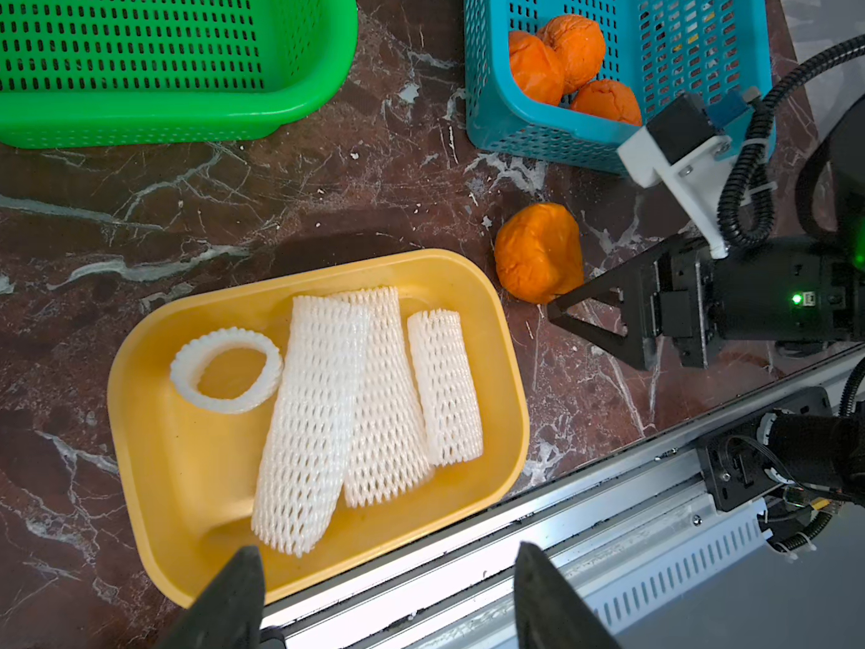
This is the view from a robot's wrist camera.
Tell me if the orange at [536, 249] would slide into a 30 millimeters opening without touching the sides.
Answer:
No
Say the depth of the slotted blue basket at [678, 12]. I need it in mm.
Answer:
404 millimeters
